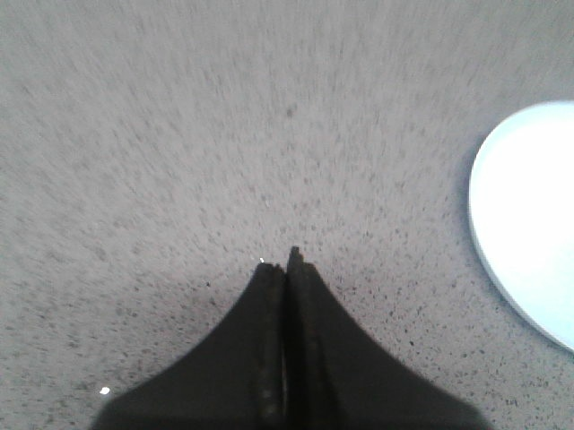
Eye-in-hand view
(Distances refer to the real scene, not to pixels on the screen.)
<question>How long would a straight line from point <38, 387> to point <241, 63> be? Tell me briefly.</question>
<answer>Straight line: 24.9 centimeters.</answer>
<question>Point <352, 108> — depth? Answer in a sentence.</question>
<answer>It's about 32.9 centimeters away.</answer>
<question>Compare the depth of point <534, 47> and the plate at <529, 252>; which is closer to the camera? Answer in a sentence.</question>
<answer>The plate at <529, 252> is closest.</answer>
